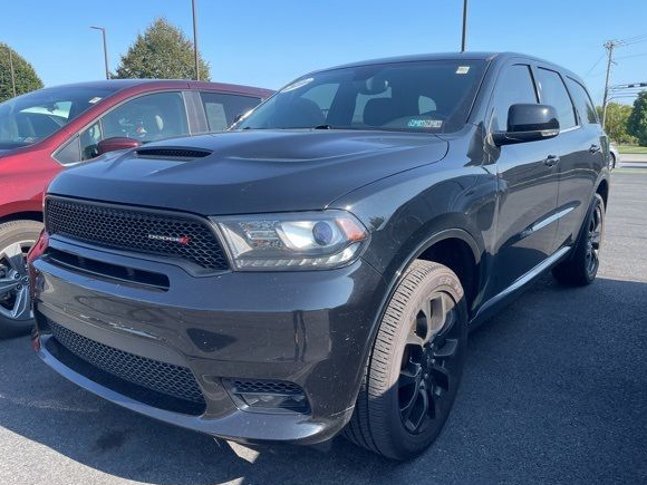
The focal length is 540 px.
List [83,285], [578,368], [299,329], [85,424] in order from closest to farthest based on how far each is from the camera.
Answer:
[299,329] < [83,285] < [85,424] < [578,368]

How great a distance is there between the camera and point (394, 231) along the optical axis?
1982 mm

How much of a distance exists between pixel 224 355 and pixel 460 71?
7.13 feet

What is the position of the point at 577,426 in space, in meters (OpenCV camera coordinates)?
(1.20, 0.87, 2.60)

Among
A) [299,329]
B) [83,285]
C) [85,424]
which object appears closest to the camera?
[299,329]

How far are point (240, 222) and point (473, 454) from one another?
58.0 inches

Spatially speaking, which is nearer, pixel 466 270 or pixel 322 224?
pixel 322 224

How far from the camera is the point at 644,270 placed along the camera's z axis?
5549mm

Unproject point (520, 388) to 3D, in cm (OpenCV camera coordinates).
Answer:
(107, 80, 299)

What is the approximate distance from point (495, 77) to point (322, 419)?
2167 mm

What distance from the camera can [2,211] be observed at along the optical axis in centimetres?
334

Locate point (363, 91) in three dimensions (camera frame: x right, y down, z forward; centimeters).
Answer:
(24, -92, 333)

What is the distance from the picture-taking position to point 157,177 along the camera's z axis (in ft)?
6.70

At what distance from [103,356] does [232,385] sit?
2.25 feet

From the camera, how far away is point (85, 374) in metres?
2.26

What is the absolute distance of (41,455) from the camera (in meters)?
2.34

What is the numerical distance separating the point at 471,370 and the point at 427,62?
1.85 meters

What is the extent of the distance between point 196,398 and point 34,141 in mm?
2695

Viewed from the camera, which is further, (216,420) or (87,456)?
(87,456)

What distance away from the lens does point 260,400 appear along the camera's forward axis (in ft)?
6.08

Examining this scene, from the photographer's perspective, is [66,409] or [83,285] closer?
[83,285]

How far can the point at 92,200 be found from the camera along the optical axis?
2.14 meters

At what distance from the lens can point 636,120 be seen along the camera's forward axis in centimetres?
7004
